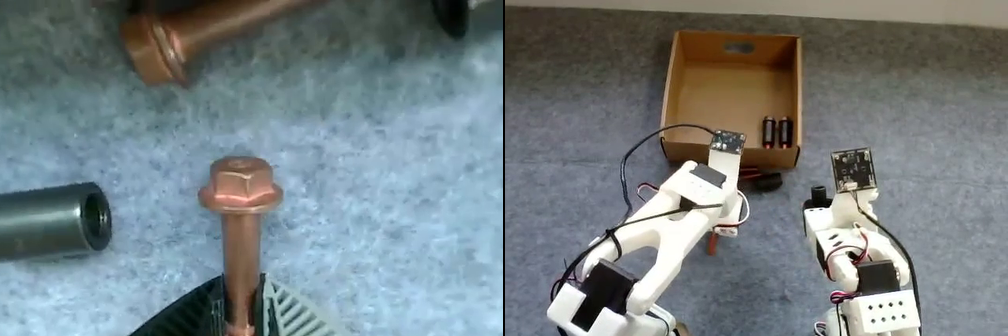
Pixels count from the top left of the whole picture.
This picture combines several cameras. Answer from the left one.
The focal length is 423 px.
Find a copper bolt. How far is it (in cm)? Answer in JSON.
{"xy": [240, 254], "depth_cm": 10.8}
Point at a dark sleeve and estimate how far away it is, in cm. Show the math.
Position in the image: (34, 222)
Opposite edges: (27, 191), (36, 258)
Size in pixels = sqrt((36 - 27)^2 + (258 - 191)^2) = 68 px
Actual size ≈ 1.7 cm
Distance from the camera = focal length * actual size / size in pixels = 423 * 1.7 / 68 = 10.6 cm
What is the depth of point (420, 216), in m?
0.114
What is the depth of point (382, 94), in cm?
10.2
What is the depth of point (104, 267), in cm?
12.3
